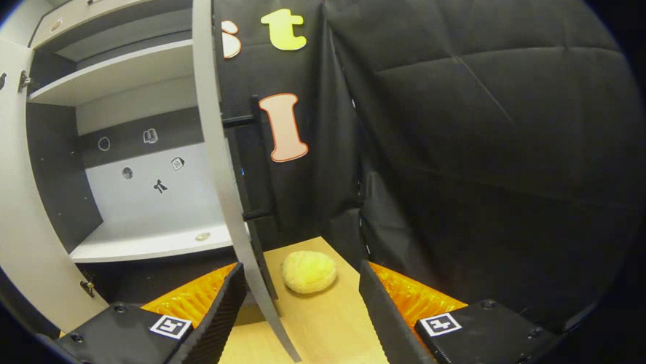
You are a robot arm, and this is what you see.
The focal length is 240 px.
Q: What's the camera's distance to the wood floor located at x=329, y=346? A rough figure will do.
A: about 46 centimeters
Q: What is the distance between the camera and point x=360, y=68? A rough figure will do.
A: about 83 centimeters
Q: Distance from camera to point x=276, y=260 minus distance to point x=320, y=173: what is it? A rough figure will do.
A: about -16 centimeters
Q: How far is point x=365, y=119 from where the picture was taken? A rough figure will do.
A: about 93 centimeters
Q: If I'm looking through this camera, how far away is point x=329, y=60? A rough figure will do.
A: about 93 centimeters
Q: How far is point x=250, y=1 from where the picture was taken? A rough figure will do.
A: about 75 centimeters
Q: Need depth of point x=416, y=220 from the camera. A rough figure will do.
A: about 85 centimeters
